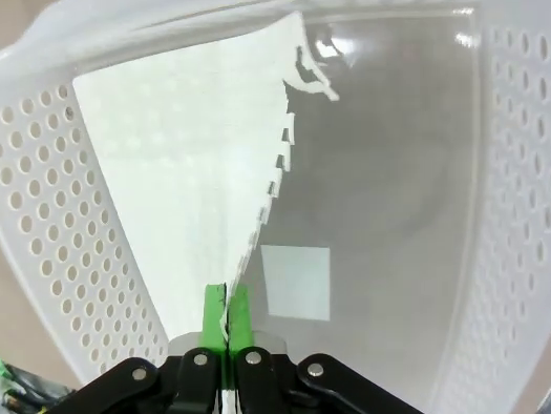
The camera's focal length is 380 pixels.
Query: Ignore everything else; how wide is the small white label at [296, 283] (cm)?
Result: 3.6
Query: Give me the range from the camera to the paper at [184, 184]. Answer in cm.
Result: 19.0
